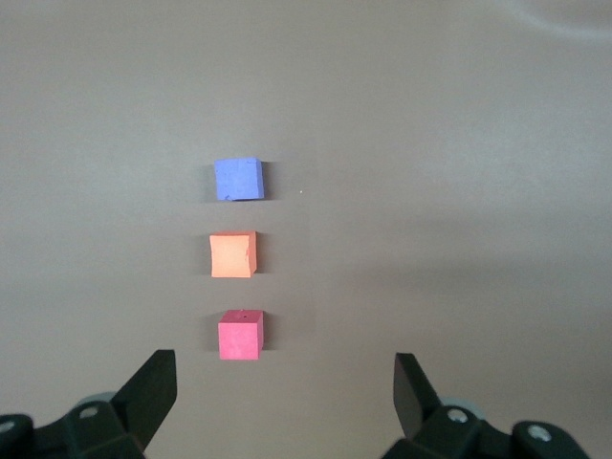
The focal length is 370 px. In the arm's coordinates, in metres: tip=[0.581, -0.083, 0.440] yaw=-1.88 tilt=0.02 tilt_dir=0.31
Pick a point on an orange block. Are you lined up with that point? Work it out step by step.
Orange block: pixel (232, 248)
Where the gripper would land: (306, 252)
Offset right in the image: about -0.108 m
Offset up in the image: about 0.016 m
Image right, in the arm's axes = (cos(yaw), sin(yaw)) = (cos(-1.88), sin(-1.88)) = (-0.304, -0.953)
Image up, in the arm's axes = (-sin(yaw), cos(yaw)) = (0.953, -0.304)
Move = offset right * image right + offset up * image up = -0.108 * (-0.304, -0.953) + 0.016 * (0.953, -0.304) = (0.048, 0.098) m
Goal = tip + move = (0.581, -0.083) + (0.048, 0.098) = (0.629, 0.015) m
Distance to move = sqrt(0.048^2 + 0.098^2) = 0.109 m
Lined up (within 0.02 m)? 0.109 >= 0.02, so no
